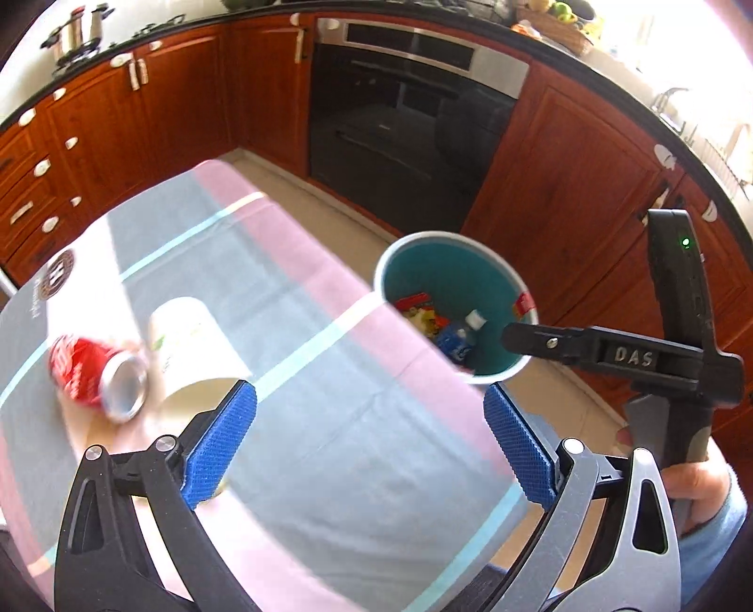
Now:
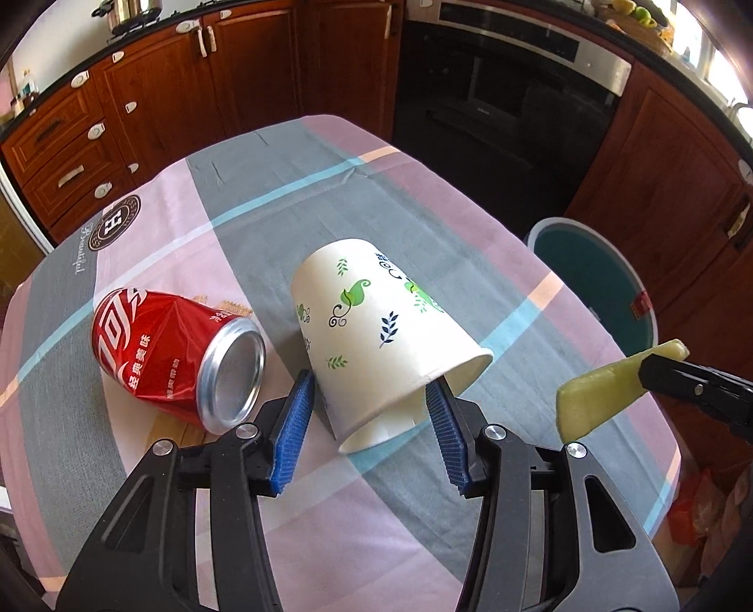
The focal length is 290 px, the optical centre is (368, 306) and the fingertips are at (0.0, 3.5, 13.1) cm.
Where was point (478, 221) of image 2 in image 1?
[306, 257]
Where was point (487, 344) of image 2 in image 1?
[288, 362]
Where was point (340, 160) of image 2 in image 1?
[212, 212]
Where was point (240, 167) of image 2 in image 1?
[143, 223]
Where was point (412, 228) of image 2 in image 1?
[250, 272]
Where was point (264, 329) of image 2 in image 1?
[148, 357]
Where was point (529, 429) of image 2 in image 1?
[318, 429]
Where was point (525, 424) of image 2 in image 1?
[317, 425]
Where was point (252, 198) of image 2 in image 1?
[147, 254]
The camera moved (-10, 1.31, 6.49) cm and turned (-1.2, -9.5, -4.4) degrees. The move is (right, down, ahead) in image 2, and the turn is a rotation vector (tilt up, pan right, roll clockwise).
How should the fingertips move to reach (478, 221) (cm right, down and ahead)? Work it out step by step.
In image 1: (306, 257)
Lens distortion: too large to triangulate
Depth ≈ 22.2 cm
Right of the camera ≈ 9.2 cm
Down from the camera ≈ -7.1 cm
Offset = (right, down, depth) − fingertips = (9.2, -7.1, 22.2) − (0.0, 3.5, 13.1) = (9.2, -10.6, 9.1) cm
Would closing now pinch that exact spot? no
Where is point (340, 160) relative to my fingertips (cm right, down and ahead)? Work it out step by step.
In image 1: (212, 212)
Lens distortion: too large to triangulate
Depth ≈ 26.3 cm
Right of the camera ≈ -2.8 cm
Down from the camera ≈ -14.6 cm
Offset = (right, down, depth) − fingertips = (-2.8, -14.6, 26.3) − (0.0, 3.5, 13.1) = (-2.8, -18.1, 13.2) cm
Would closing now pinch that exact spot? no
